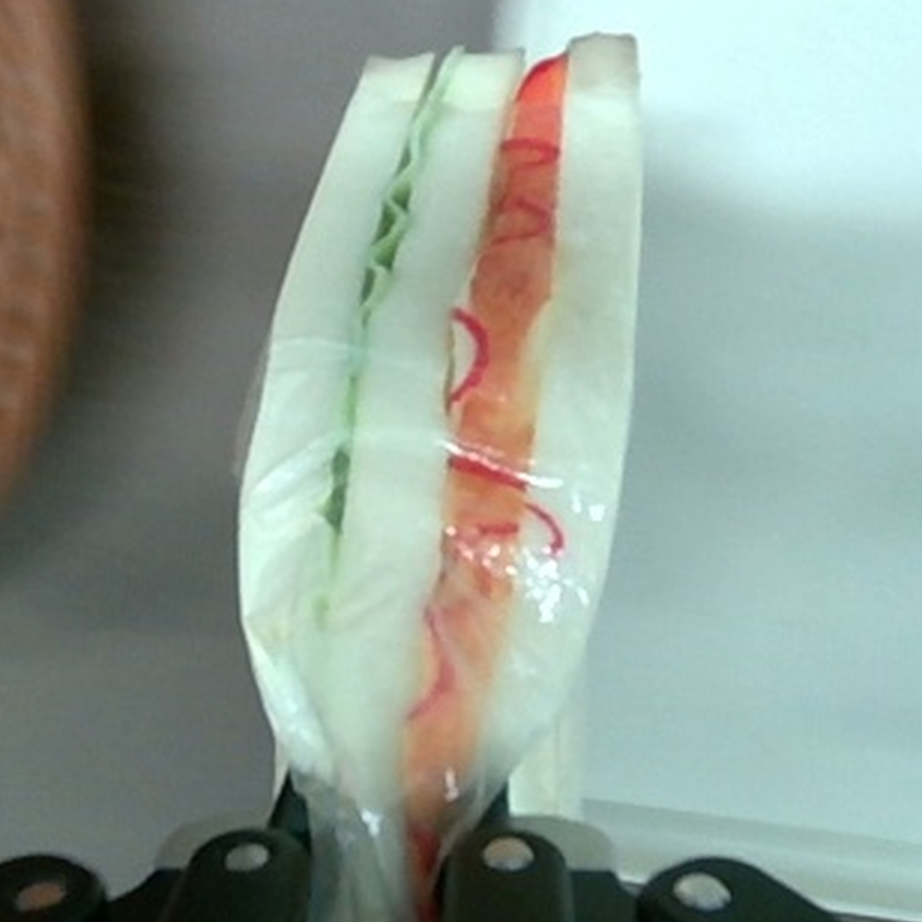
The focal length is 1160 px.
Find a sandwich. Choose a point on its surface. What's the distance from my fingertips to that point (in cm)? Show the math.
Where the fingertips would meet: pixel (413, 764), depth ≈ 16.3 cm
Sandwich: pixel (441, 468), depth ≈ 13.2 cm
Forward = object depth − fingertip depth = 13.2 − 16.3 = -3.1 cm
Right of the fingertips ≈ 0.6 cm
Down from the fingertips ≈ -4.4 cm
Straight-line distance = √(forward² + right² + down²) = √((-3.1)² + 0.6² + (-4.4)²) = 5.4 cm
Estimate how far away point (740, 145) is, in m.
0.274
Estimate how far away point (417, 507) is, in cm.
13.1
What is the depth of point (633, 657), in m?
0.322
